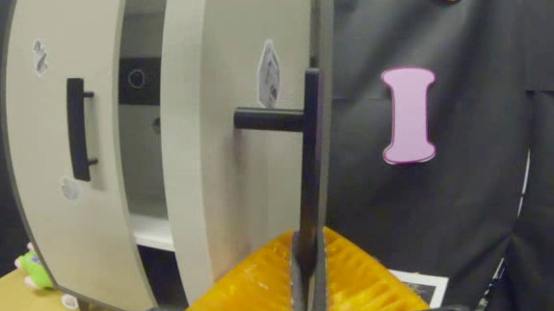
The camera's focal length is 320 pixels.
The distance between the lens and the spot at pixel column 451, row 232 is 0.88 metres.
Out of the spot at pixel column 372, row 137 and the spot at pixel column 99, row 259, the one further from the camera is the spot at pixel column 372, row 137.
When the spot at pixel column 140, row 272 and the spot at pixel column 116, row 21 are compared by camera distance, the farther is the spot at pixel column 140, row 272.
